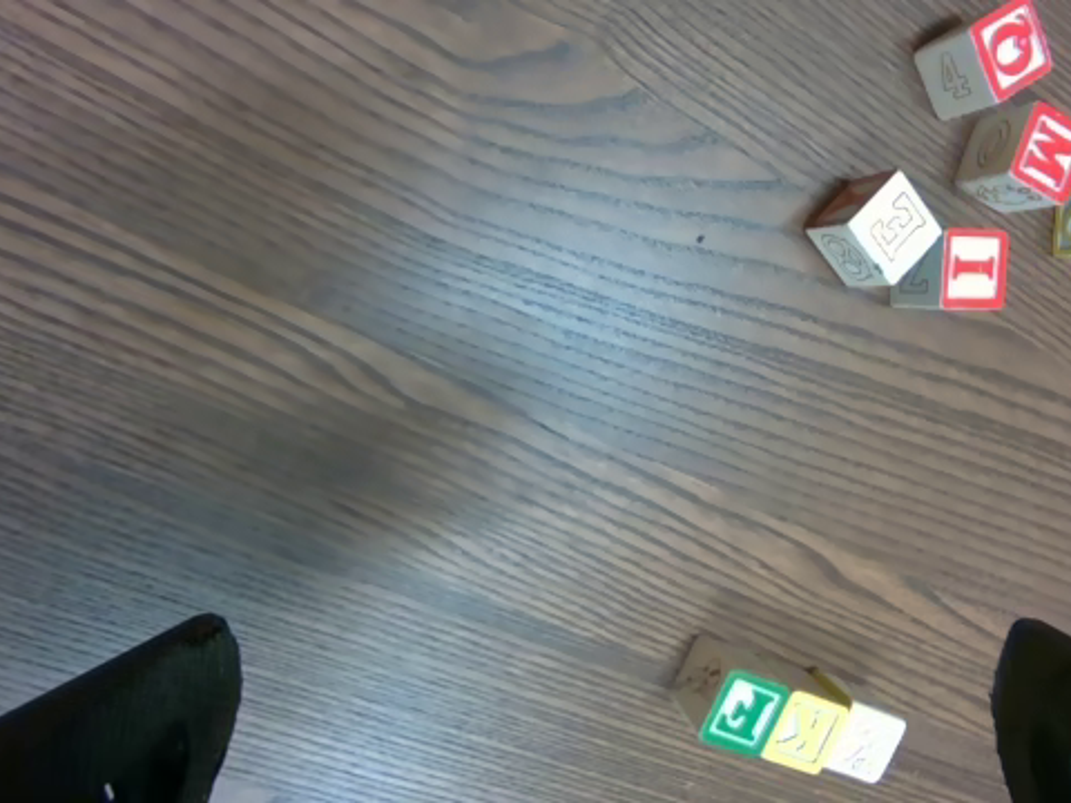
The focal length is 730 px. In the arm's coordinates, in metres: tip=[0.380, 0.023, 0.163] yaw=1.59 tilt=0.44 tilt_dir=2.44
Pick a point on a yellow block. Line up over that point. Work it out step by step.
Yellow block: pixel (806, 734)
Spot straight below the gripper: (459, 438)
Error right in the image ≈ 0.127 m
Error up in the image ≈ -0.118 m
Image right, in the arm's axes = (cos(yaw), sin(yaw)) = (cos(1.59), sin(1.59)) = (-0.019, 1.000)
Image up, in the arm's axes = (-sin(yaw), cos(yaw)) = (-1.000, -0.019)
Move = error right * image right + error up * image up = 0.127 * (-0.019, 1.000) + (-0.118) * (-1.000, -0.019) = (0.116, 0.129) m
New position = tip + move = (0.380, 0.023) + (0.116, 0.129) = (0.496, 0.152) m
Distance to move = sqrt(0.116^2 + 0.129^2) = 0.173 m
Lined up already (within 0.02 m)? 0.173 >= 0.02, so no
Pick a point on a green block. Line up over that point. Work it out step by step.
Green block: pixel (750, 699)
Spot straight below the gripper: (459, 438)
Error right in the image ≈ 0.102 m
Error up in the image ≈ -0.099 m
Image right, in the arm's axes = (cos(yaw), sin(yaw)) = (cos(1.59), sin(1.59)) = (-0.019, 1.000)
Image up, in the arm's axes = (-sin(yaw), cos(yaw)) = (-1.000, -0.019)
Move = error right * image right + error up * image up = 0.102 * (-0.019, 1.000) + (-0.099) * (-1.000, -0.019) = (0.097, 0.104) m
New position = tip + move = (0.380, 0.023) + (0.097, 0.104) = (0.477, 0.127) m
Distance to move = sqrt(0.097^2 + 0.104^2) = 0.142 m
Lined up already (within 0.02 m)? 0.142 >= 0.02, so no
